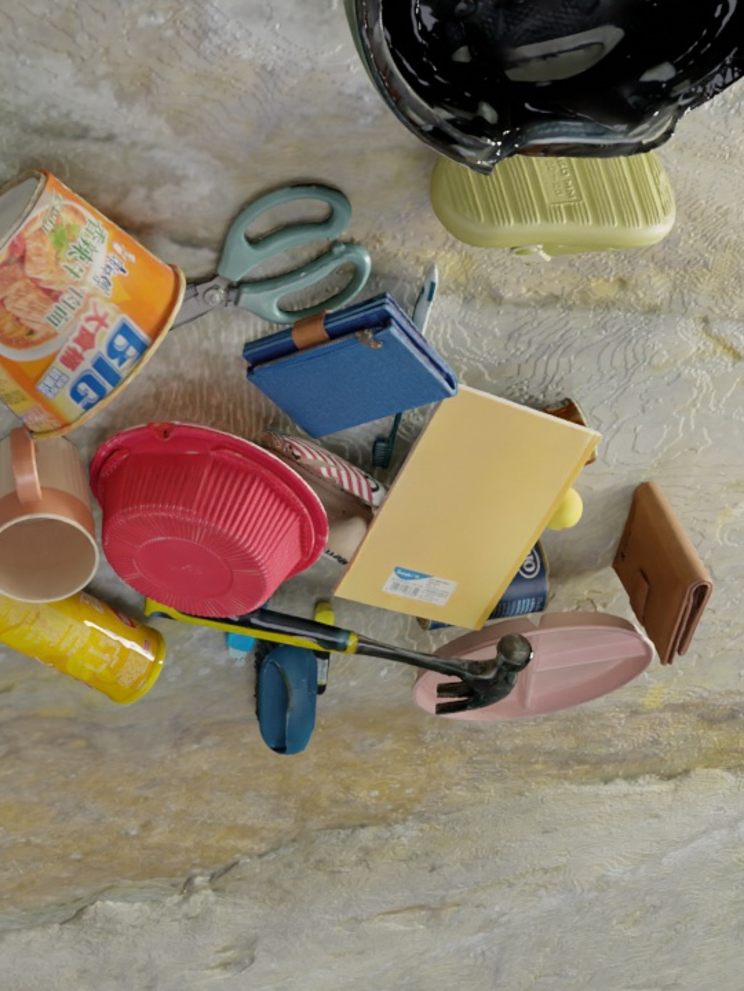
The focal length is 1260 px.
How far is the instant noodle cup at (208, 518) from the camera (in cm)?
96.0
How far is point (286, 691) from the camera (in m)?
1.14
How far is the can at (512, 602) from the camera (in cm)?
111.0
